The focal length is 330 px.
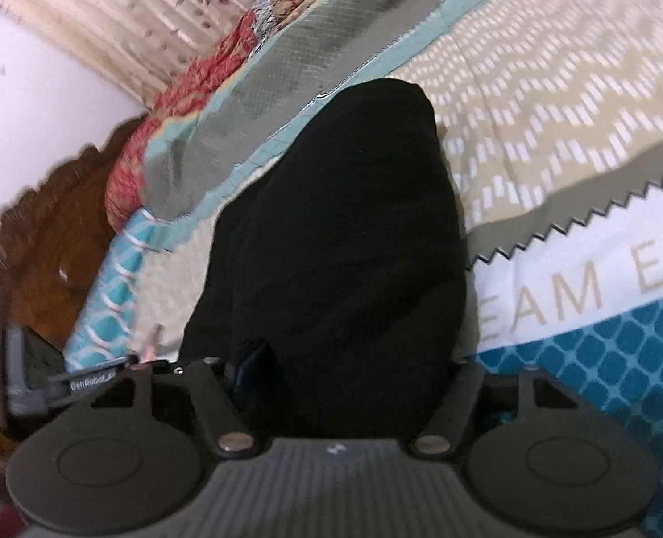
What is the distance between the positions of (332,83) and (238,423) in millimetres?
580

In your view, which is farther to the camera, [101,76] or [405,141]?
[101,76]

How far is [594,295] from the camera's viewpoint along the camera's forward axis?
0.083 meters

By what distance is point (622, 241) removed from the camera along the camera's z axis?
8.0 centimetres

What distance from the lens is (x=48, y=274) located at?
31.04 inches

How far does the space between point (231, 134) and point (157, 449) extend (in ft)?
2.662

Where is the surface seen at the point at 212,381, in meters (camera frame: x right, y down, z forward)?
(-0.031, 0.030, 0.082)

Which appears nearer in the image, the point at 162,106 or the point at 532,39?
the point at 532,39

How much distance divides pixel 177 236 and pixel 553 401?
890 mm

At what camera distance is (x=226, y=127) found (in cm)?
75.4

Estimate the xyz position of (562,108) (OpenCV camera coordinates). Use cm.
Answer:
(11.1, -7.7, 12.0)

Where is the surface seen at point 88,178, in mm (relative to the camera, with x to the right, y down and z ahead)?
(-943, -349, 1022)

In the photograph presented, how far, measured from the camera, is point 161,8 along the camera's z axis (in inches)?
38.14

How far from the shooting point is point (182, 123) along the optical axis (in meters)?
0.858

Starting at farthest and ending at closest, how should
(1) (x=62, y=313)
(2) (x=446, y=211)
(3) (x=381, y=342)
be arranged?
(1) (x=62, y=313), (2) (x=446, y=211), (3) (x=381, y=342)

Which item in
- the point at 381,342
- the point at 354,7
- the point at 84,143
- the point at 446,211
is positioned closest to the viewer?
the point at 381,342

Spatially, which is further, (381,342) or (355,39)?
(355,39)

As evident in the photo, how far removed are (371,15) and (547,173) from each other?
55.9 cm

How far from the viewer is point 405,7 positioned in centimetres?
43.7

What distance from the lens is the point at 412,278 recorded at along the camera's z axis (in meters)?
0.107

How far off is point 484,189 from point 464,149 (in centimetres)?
3.9

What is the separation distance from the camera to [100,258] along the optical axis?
95.4cm

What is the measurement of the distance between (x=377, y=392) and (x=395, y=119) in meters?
0.124
